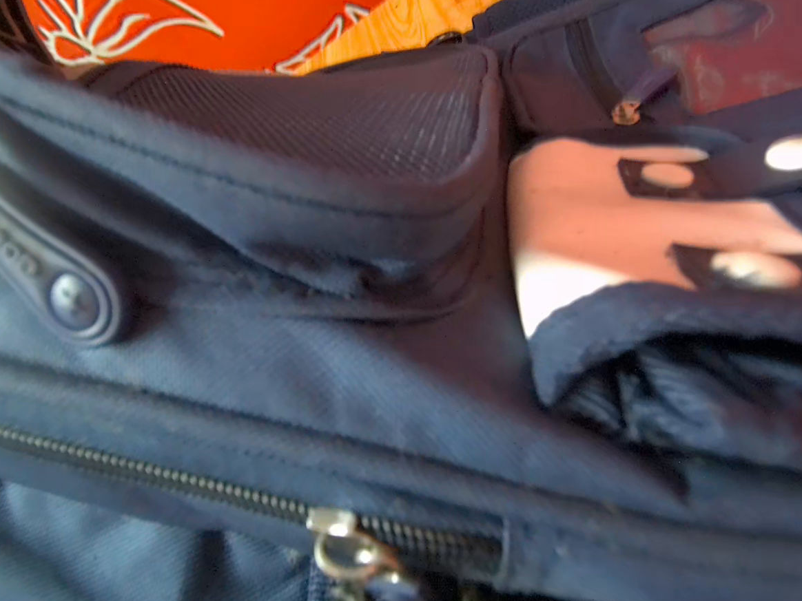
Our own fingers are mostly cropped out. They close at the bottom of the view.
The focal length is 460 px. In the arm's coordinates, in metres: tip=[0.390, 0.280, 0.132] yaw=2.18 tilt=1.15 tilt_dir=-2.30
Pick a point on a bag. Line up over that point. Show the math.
Bag: pixel (271, 380)
Where the gripper would land: (410, 578)
Offset right in the picture ≈ -0.002 m
Offset up in the picture ≈ 0.022 m
Picture right, in the arm's axes = (cos(yaw), sin(yaw)) = (cos(2.18), sin(2.18)) = (-0.572, 0.820)
Picture up, in the arm's axes = (-sin(yaw), cos(yaw)) = (-0.820, -0.572)
Move = offset right × picture right + offset up × picture up = -0.002 × (-0.572, 0.820) + 0.022 × (-0.820, -0.572) = (-0.017, -0.014) m
Target = tip + move = (0.390, 0.280) + (-0.017, -0.014) = (0.373, 0.266) m
Length of the move = √((-0.017)² + (-0.014)²) = 0.022 m
Lined up before the move (within 0.02 m)? 0.022 ≥ 0.02, so no
